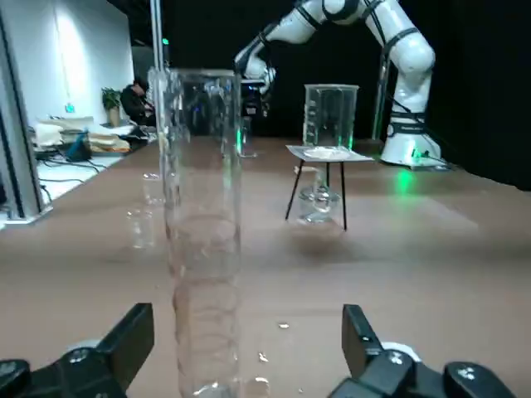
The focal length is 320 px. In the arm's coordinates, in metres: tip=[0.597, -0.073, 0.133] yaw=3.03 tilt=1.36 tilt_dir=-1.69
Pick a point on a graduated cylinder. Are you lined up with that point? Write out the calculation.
Graduated cylinder: at (204, 240)
Where the gripper would land if lowered vertically: below the picture
Offset right in the picture ≈ -0.017 m
Offset up in the picture ≈ -0.018 m (measured parallel to the ground, though from here the point appears above the landing spot)
Picture right, in the arm's axes = (cos(yaw), sin(yaw)) = (cos(3.03), sin(3.03)) = (-0.994, 0.111)
Picture up, in the arm's axes = (-sin(yaw), cos(yaw)) = (-0.111, -0.994)
Move = offset right · picture right + offset up · picture up = -0.017 · (-0.994, 0.111) + (-0.018) · (-0.111, -0.994) = (0.019, 0.016) m
Target = tip + move = (0.597, -0.073) + (0.019, 0.016) = (0.616, -0.057) m
Distance to move = √(0.019² + 0.016²) = 0.025 m
Lined up (within 0.02 m)? 0.025 ≥ 0.02, so no
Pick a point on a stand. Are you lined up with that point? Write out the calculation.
Stand: at (328, 153)
Where the gripper would land if lowered vertically: below the picture
Offset right in the picture ≈ 0.108 m
Offset up in the picture ≈ 0.426 m
Picture right, in the arm's axes = (cos(yaw), sin(yaw)) = (cos(3.03), sin(3.03)) = (-0.994, 0.111)
Picture up, in the arm's axes = (-sin(yaw), cos(yaw)) = (-0.111, -0.994)
Move = offset right · picture right + offset up · picture up = 0.108 · (-0.994, 0.111) + 0.426 · (-0.111, -0.994) = (-0.155, -0.411) m
Target = tip + move = (0.597, -0.073) + (-0.155, -0.411) = (0.442, -0.484) m
Distance to move = √((-0.155)² + (-0.411)²) = 0.439 m
Lined up (within 0.02 m)? 0.439 ≥ 0.02, so no
